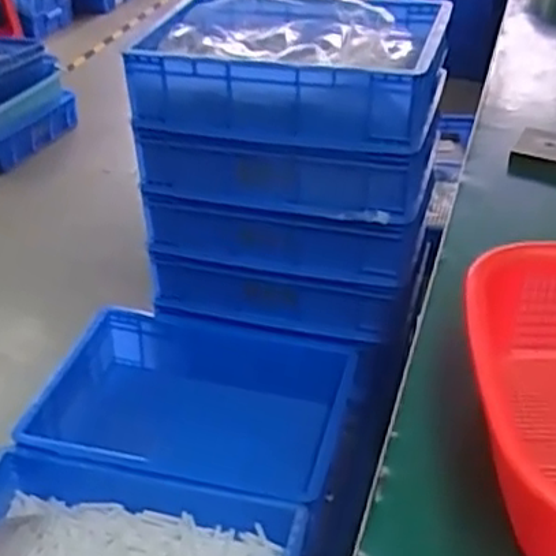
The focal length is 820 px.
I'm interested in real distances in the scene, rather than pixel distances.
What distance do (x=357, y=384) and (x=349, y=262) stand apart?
202 millimetres

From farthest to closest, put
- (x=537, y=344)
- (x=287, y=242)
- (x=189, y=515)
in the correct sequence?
(x=287, y=242), (x=189, y=515), (x=537, y=344)

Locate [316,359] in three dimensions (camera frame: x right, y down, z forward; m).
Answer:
(0.057, 0.123, 1.247)

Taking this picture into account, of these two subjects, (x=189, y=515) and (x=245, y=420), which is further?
(x=245, y=420)

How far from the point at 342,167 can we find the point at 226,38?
29.3cm

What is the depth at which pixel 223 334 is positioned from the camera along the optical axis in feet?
4.172

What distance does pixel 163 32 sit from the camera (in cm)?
117.3

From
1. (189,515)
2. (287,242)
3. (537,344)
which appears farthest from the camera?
(287,242)

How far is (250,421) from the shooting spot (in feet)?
4.141

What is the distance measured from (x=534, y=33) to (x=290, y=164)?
1.127ft

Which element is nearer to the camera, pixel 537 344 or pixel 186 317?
pixel 537 344

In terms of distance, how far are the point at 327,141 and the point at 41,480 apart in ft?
1.863

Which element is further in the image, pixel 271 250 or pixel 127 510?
pixel 271 250

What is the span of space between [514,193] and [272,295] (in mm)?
579

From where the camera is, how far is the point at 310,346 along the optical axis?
1245mm

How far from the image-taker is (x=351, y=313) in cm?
120.5

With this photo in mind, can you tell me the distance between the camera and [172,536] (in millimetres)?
999

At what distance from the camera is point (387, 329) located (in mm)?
1204

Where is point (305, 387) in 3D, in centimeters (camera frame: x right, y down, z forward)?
(4.1, 16.5, 125.7)

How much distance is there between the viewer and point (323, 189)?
110.4 centimetres

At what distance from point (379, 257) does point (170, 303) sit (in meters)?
0.342

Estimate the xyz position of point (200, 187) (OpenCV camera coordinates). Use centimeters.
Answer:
(-11.0, -12.8, 115.7)

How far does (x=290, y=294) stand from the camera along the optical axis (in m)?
1.220
